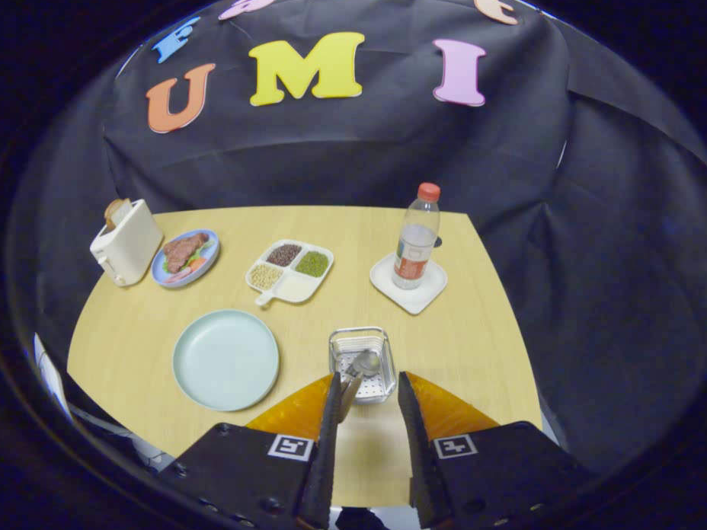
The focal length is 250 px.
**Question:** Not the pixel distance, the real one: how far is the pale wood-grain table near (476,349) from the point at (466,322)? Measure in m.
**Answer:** approximately 0.063 meters

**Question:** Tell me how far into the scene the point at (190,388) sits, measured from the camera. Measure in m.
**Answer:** approximately 0.288 meters

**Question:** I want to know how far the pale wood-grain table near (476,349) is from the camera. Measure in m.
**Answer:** approximately 0.357 meters

